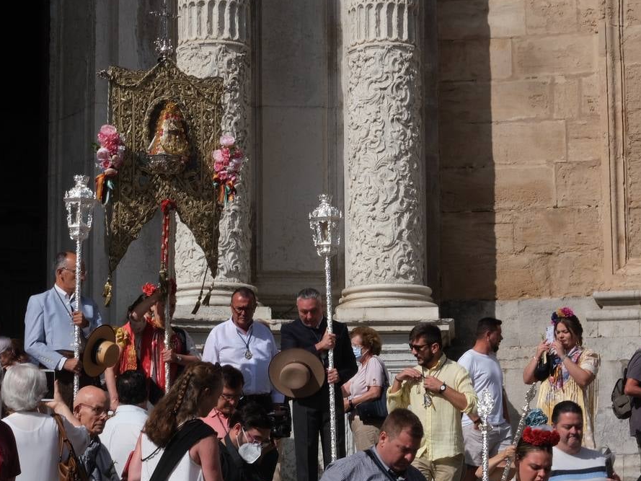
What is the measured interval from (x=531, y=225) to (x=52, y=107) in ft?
15.9

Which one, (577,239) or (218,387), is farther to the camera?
(577,239)

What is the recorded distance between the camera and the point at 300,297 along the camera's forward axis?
1223 centimetres

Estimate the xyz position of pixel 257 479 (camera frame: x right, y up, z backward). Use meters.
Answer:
(-0.33, -1.23, -8.61)

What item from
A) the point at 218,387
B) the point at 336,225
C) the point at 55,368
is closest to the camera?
the point at 218,387

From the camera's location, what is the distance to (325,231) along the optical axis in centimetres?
1261

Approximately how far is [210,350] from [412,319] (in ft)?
9.30

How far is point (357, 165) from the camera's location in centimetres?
1515

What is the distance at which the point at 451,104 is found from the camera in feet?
52.8

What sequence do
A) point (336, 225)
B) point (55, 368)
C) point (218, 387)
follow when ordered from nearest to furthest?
point (218, 387) → point (55, 368) → point (336, 225)

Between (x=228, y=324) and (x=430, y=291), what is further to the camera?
(x=430, y=291)

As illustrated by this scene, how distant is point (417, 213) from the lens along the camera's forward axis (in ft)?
49.7

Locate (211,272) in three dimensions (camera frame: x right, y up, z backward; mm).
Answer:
(-894, -266, -13752)

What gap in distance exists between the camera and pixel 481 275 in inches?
624

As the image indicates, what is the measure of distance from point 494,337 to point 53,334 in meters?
3.26

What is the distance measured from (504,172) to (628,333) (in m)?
1.99

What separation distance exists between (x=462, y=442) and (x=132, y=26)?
6.26 metres

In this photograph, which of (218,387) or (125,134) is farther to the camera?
(125,134)

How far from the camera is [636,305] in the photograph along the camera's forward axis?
15164mm

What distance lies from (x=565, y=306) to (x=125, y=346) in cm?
517

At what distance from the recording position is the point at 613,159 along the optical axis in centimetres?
1564

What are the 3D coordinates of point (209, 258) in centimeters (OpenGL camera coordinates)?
(-88, -14, -1324)

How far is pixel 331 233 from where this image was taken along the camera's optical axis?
12993 millimetres
